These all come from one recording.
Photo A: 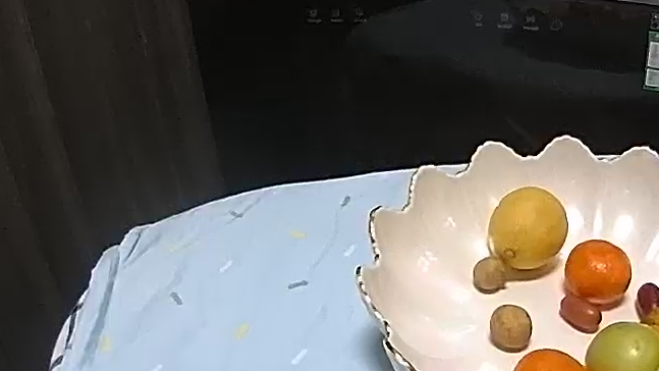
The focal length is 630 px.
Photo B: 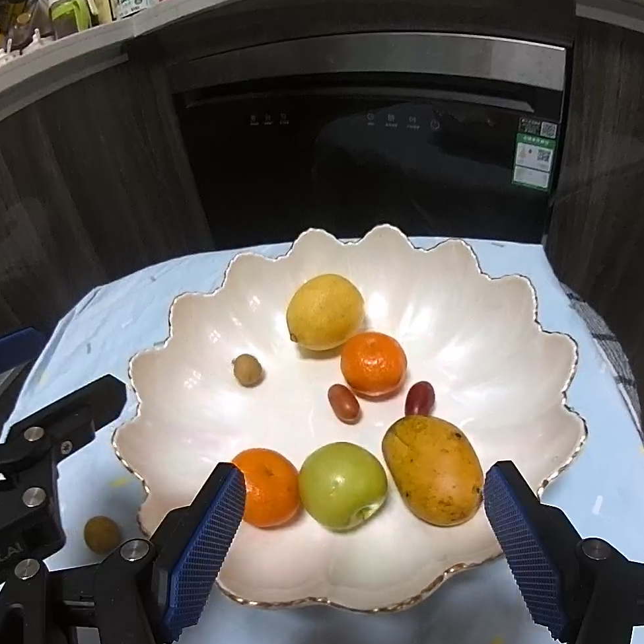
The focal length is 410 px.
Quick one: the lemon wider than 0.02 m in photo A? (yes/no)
yes
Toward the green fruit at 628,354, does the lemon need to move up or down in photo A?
down
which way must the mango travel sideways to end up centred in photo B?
left
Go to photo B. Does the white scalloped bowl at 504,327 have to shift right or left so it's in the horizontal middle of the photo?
left
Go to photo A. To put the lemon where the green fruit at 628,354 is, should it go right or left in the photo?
right
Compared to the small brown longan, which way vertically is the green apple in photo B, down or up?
down
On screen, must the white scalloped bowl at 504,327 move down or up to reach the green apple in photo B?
down
